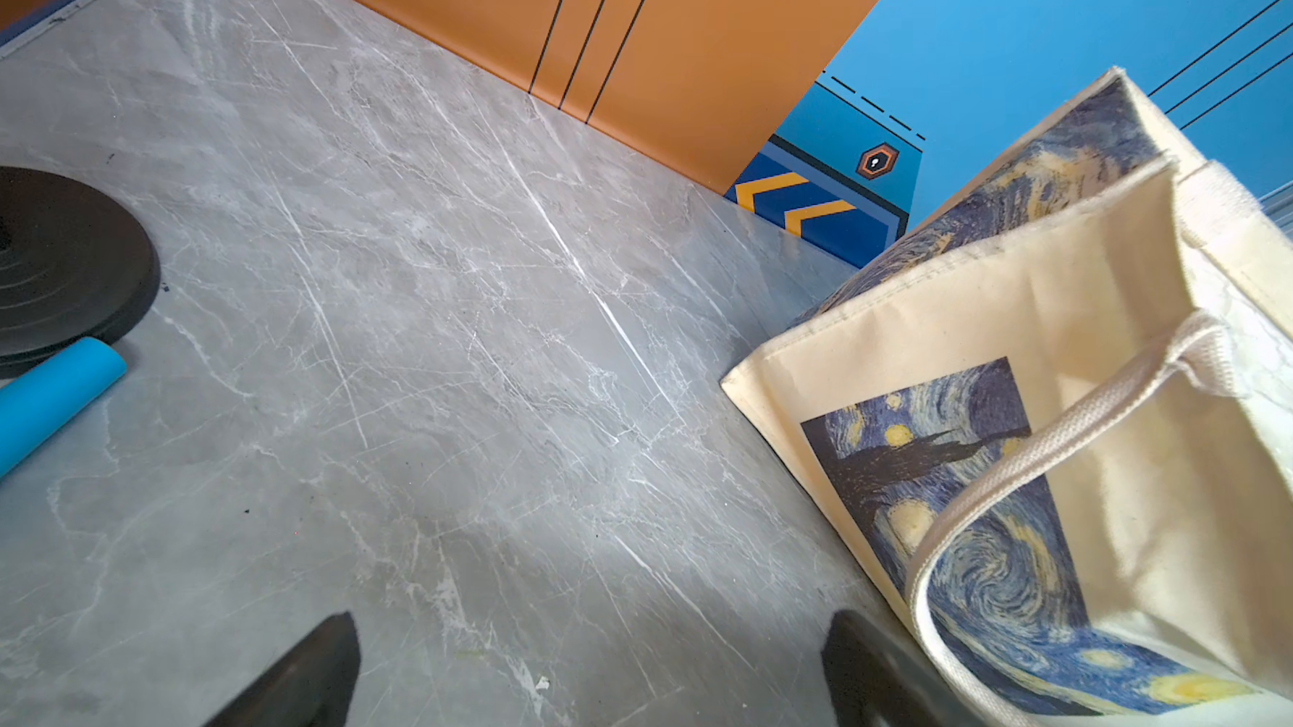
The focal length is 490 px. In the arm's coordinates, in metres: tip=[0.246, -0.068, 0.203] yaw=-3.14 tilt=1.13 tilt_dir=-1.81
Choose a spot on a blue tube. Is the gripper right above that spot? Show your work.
Blue tube: at (73, 381)
Where the gripper would land: (419, 688)
Offset right in the picture ~ -0.179 m
Offset up in the picture ~ 0.108 m
Picture right, in the arm's axes = (cos(yaw), sin(yaw)) = (cos(-3.14), sin(-3.14)) = (-1.000, -0.002)
Picture up, in the arm's axes = (-sin(yaw), cos(yaw)) = (0.002, -1.000)
Move = offset right * picture right + offset up * picture up = -0.179 * (-1.000, -0.002) + 0.108 * (0.002, -1.000) = (0.179, -0.108) m
New position = tip + move = (0.246, -0.068) + (0.179, -0.108) = (0.425, -0.176) m
Length of the move = sqrt(0.179**2 + (-0.108)**2) = 0.209 m
Lined up (within 0.02 m)? 0.209 >= 0.02, so no
